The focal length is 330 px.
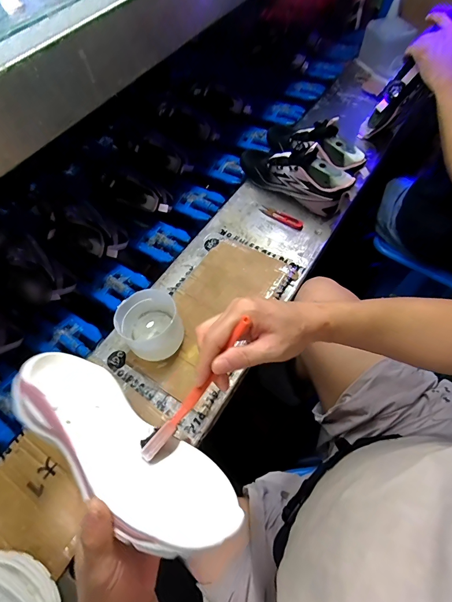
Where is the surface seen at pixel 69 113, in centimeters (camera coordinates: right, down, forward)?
(-17.5, -21.0, 36.5)

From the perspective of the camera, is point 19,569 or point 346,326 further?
point 19,569

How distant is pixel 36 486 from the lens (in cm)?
45.7

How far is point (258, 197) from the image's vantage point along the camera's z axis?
72.2cm

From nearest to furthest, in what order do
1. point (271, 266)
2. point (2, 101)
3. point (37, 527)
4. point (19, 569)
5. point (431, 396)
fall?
point (2, 101) → point (19, 569) → point (37, 527) → point (431, 396) → point (271, 266)

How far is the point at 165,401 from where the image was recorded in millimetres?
510

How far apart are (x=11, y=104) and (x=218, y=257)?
15.07 inches

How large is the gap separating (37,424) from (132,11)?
46.5 cm

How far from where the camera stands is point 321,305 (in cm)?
34.6

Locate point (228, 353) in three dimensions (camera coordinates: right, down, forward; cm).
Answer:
(0.2, 4.9, 30.5)

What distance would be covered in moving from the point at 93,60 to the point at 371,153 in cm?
65.1

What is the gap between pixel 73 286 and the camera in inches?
25.65

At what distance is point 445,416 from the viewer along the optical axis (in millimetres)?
465

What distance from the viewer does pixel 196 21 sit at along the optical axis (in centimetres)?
48.4

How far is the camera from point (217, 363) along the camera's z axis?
1.003 ft

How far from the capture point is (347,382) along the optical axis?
567 mm

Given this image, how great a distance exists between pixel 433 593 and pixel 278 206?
0.624m

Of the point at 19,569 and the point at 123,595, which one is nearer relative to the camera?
the point at 123,595

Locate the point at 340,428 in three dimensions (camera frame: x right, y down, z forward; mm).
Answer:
(187, 208, 531)

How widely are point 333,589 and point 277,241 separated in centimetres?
52.5

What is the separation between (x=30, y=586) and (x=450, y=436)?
1.862 ft

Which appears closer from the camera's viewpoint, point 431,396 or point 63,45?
point 63,45

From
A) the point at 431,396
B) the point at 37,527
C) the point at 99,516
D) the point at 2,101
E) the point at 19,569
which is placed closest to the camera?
the point at 99,516
